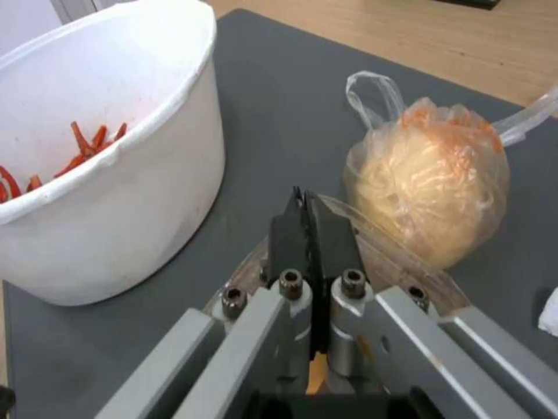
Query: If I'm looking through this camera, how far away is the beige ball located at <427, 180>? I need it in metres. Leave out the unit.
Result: 0.154
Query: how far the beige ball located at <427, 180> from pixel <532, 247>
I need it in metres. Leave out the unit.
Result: 0.085
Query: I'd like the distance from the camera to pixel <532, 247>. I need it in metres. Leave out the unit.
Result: 0.174
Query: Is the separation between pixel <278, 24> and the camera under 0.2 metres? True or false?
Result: False.
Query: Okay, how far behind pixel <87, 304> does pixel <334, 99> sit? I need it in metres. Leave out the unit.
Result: 0.088
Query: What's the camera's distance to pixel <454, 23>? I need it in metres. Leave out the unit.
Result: 0.352
